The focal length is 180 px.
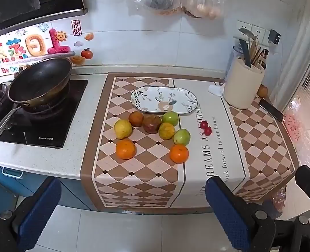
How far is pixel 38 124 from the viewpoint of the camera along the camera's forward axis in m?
0.611

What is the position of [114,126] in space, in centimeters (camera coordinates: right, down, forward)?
(-13.6, 0.3, 58.8)

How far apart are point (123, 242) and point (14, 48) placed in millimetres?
1388

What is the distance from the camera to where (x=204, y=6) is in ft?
1.717

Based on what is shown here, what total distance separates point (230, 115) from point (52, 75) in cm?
82.3

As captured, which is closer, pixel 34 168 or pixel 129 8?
pixel 34 168

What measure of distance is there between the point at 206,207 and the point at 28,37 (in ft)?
4.019

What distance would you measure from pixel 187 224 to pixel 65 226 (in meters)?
0.882

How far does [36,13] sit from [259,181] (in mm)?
1120

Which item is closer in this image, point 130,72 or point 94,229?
point 130,72

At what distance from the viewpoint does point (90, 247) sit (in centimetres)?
92.8

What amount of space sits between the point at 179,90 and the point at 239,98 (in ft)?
0.904

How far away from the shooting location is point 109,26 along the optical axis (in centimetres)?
67.1

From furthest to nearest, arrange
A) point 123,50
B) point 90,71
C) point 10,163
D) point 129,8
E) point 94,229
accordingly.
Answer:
point 94,229, point 90,71, point 123,50, point 129,8, point 10,163

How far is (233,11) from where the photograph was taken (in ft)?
1.999

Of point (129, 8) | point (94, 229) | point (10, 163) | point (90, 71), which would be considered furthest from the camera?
point (94, 229)

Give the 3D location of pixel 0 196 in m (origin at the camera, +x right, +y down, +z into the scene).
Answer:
(-1.065, 0.512, 0.807)

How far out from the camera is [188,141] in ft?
1.930

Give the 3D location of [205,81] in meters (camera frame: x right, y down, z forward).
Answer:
(0.263, -0.225, 0.866)

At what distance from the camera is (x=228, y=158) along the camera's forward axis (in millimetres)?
589

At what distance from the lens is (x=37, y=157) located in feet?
1.715

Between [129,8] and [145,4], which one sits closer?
[145,4]

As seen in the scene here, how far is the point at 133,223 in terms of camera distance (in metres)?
1.083
